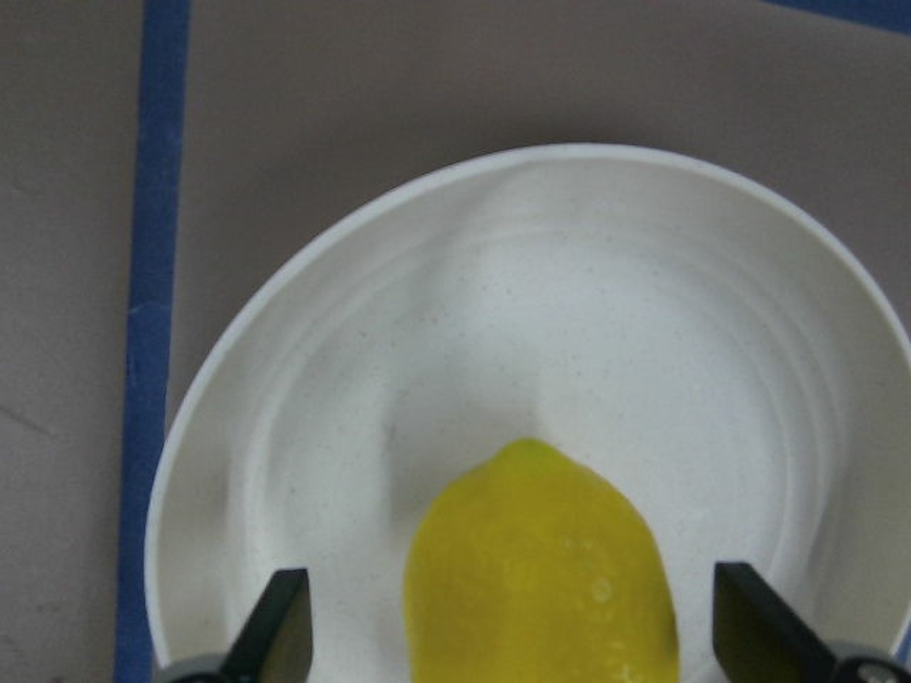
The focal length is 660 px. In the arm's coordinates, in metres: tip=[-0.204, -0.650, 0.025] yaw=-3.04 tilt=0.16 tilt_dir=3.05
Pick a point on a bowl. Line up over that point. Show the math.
Bowl: pixel (628, 306)
Where the gripper would land: (507, 579)
Offset right in the image ≈ 0.038 m
Offset up in the image ≈ 0.064 m
Image right, in the arm's axes = (cos(yaw), sin(yaw)) = (cos(-3.04), sin(-3.04)) = (-0.995, -0.101)
Image up, in the arm's axes = (-sin(yaw), cos(yaw)) = (0.101, -0.995)
Move = offset right × image right + offset up × image up = 0.038 × (-0.995, -0.101) + 0.064 × (0.101, -0.995) = (-0.031, -0.068) m
New position = tip + move = (-0.204, -0.650) + (-0.031, -0.068) = (-0.235, -0.718) m
Length of the move = √((-0.031)² + (-0.068)²) = 0.075 m
Lined up to begin with (within 0.02 m)? 0.075 ≥ 0.02, so no
